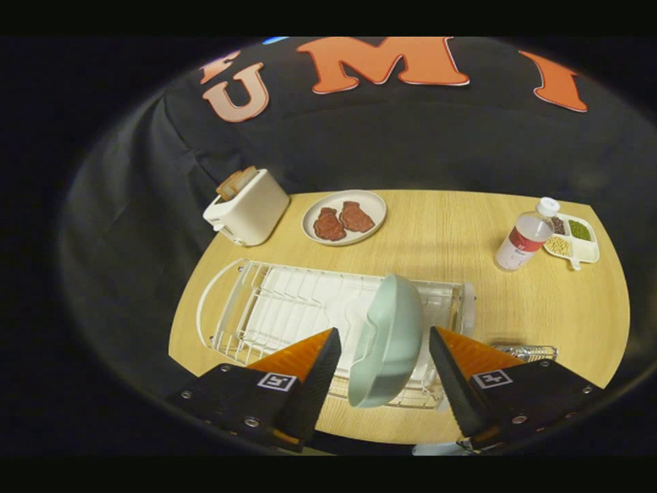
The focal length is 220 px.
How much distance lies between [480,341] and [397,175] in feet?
1.55

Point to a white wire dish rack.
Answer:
(261, 308)

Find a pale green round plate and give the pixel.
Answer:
(389, 339)

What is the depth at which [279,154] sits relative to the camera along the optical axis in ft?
2.02

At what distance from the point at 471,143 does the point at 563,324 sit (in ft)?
1.54

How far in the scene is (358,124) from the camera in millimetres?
454

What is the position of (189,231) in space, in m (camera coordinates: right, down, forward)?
(-0.640, -0.081, 0.880)

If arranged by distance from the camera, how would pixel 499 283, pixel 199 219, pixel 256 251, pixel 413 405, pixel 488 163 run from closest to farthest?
pixel 413 405, pixel 499 283, pixel 488 163, pixel 256 251, pixel 199 219

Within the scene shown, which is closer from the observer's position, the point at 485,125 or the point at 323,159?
the point at 485,125

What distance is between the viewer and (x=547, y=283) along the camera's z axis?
0.24m

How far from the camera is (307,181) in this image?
0.66m

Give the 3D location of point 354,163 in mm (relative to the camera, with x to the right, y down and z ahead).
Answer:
(58, -250, 555)

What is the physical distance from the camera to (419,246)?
0.40 metres

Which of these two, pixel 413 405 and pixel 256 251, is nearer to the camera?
pixel 413 405

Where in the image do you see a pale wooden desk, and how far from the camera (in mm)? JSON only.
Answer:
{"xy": [426, 226], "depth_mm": 420}

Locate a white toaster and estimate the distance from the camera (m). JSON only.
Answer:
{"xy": [249, 209], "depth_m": 0.495}

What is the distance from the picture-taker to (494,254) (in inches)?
12.73

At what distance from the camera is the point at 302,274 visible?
44.6 centimetres

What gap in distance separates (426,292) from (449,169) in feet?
1.16

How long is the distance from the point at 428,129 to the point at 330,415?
671 mm

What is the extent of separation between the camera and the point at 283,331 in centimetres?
38.9

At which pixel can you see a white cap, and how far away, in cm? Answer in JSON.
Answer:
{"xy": [549, 207], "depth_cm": 16.8}
